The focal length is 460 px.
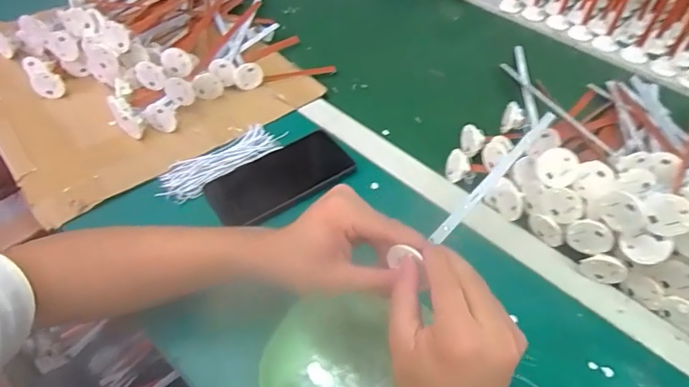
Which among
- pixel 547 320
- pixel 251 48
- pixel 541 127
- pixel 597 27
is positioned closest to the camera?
pixel 547 320

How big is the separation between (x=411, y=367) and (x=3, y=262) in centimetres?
30.8

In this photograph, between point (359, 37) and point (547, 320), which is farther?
point (359, 37)

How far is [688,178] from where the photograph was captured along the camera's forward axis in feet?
1.467

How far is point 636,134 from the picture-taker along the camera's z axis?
57.0cm

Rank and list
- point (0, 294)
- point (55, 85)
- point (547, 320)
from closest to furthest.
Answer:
point (0, 294)
point (547, 320)
point (55, 85)

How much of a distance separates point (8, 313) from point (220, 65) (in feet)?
1.217

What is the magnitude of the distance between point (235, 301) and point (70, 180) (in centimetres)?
25.6

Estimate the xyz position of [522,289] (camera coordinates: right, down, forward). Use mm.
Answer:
(169, 92, 439)

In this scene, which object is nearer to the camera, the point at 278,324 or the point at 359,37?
the point at 278,324

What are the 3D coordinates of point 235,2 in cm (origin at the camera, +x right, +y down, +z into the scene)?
(-18.1, -31.7, 76.2)

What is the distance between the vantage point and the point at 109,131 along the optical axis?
1.840 feet

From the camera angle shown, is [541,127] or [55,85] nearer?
[541,127]

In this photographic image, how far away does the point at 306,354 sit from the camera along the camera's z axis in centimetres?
38.9

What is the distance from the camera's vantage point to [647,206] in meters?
0.392

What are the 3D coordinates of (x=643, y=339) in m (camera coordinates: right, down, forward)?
(0.271, 0.133, 0.418)

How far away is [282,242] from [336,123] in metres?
0.261

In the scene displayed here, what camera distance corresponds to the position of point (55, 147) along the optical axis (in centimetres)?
54.2

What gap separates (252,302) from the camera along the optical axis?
0.403 m

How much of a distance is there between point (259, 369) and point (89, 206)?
0.859 ft

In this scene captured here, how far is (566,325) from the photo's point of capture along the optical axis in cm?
42.0

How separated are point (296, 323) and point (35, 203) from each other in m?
0.316

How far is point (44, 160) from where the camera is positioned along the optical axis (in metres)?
0.528
